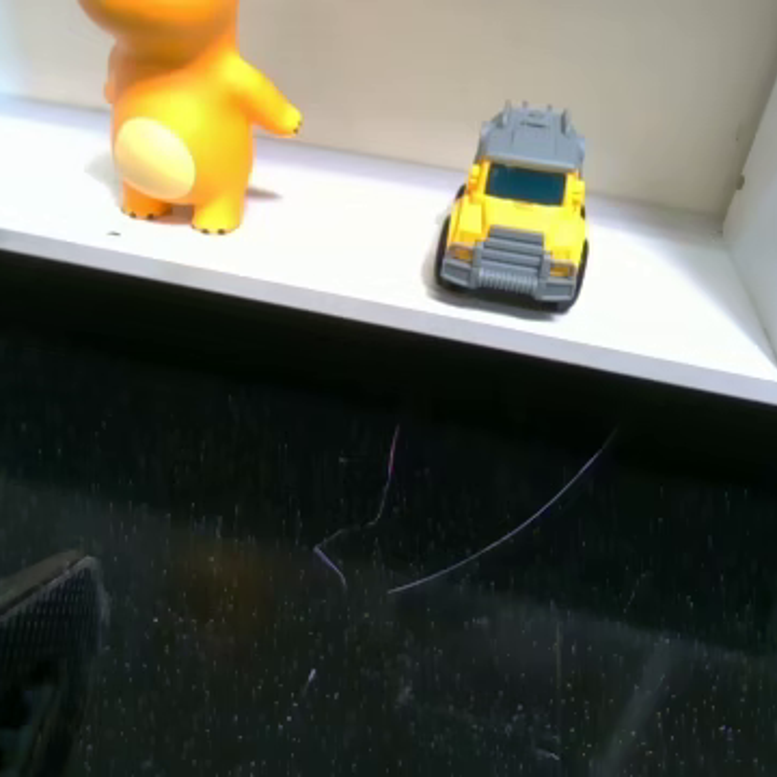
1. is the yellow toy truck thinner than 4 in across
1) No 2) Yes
2) Yes
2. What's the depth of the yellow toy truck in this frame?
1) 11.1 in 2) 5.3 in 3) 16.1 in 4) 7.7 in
1) 11.1 in
